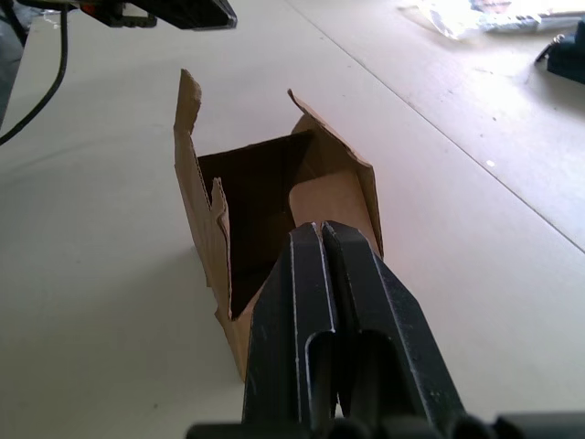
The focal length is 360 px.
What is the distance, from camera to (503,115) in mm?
323

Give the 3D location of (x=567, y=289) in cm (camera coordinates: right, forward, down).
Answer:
(15.6, 20.1, 4.1)

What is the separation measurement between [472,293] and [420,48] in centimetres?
33.8

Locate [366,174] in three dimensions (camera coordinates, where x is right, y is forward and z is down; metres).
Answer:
(0.029, 0.142, -0.017)

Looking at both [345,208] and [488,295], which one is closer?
[345,208]

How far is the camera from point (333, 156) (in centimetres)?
16.9

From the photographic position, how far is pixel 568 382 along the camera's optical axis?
16.7 centimetres

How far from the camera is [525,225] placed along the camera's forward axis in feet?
0.771

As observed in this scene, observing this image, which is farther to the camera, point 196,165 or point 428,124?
point 428,124

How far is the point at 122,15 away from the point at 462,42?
389mm

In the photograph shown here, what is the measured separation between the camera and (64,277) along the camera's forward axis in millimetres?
222

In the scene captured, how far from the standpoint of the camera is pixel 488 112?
32.9 cm

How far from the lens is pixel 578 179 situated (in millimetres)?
261

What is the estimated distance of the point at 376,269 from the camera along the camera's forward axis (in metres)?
0.070

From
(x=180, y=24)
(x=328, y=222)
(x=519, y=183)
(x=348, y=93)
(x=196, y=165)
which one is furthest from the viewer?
(x=348, y=93)

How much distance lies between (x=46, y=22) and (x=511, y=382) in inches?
26.96

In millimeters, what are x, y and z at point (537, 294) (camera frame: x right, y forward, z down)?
(139, 201, 43)

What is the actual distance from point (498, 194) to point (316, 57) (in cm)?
27.0

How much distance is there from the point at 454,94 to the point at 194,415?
0.351m

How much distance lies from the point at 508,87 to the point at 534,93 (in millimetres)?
24

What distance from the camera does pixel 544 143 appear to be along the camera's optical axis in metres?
0.293

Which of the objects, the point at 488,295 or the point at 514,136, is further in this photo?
the point at 514,136

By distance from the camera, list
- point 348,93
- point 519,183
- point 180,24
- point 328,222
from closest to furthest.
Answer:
point 328,222, point 180,24, point 519,183, point 348,93
